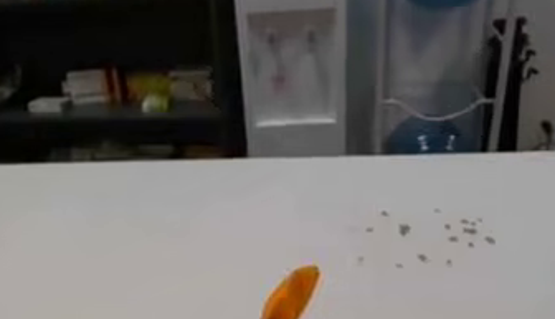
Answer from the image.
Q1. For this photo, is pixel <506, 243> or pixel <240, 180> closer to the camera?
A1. pixel <506, 243>

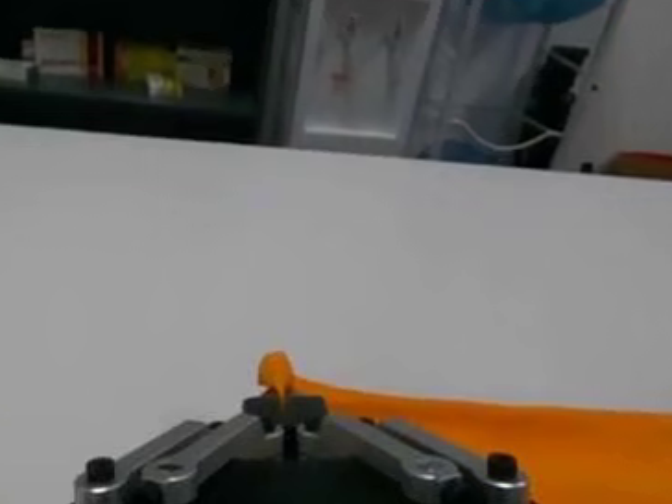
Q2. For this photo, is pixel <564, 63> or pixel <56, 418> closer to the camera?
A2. pixel <56, 418>

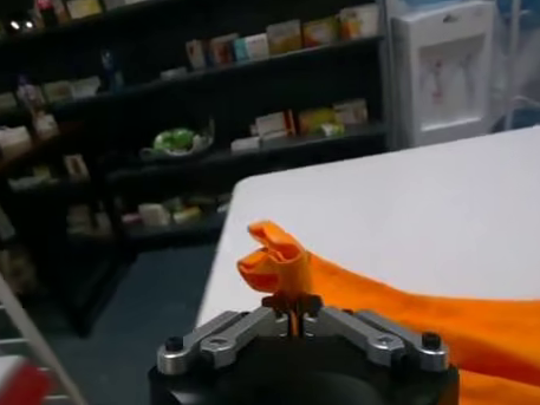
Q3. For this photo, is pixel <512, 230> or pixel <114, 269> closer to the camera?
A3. pixel <512, 230>

